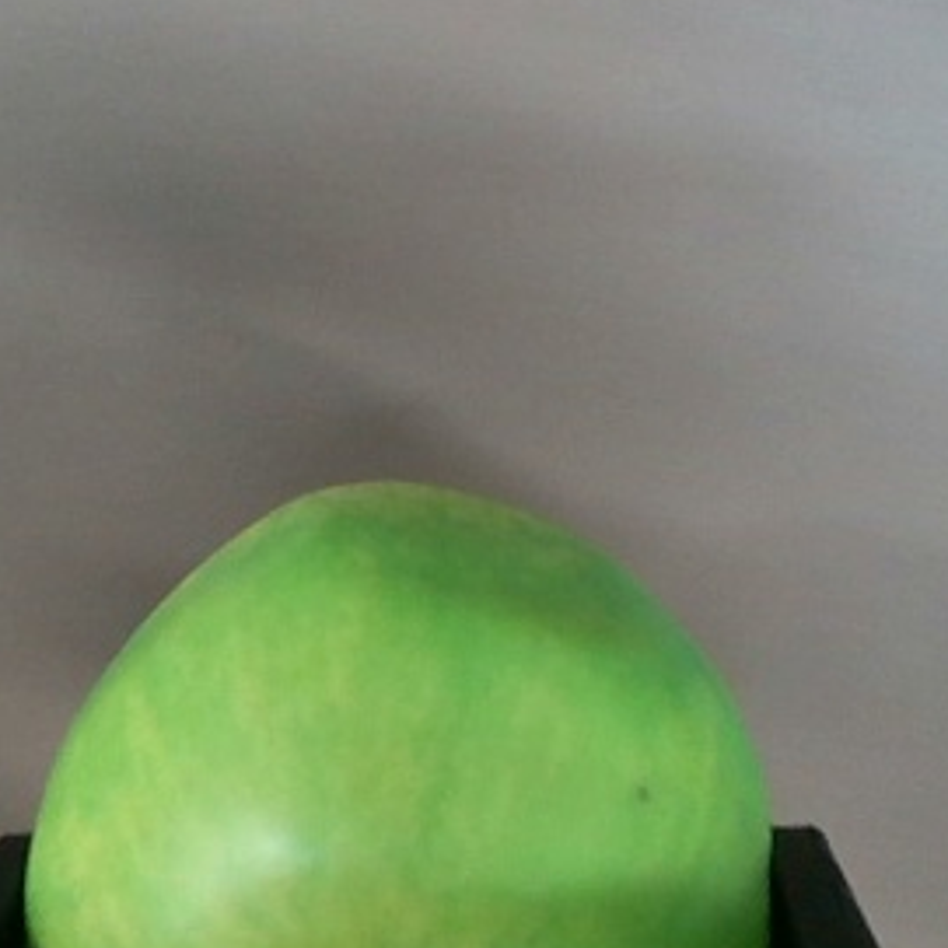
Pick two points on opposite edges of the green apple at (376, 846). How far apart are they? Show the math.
Actual size ≈ 7.4 cm
Endpoints: (33, 846), (767, 846)
Size in pixels = 767 - 33 = 734 px
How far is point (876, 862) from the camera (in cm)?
27.5
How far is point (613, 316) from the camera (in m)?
0.263
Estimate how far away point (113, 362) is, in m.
0.279
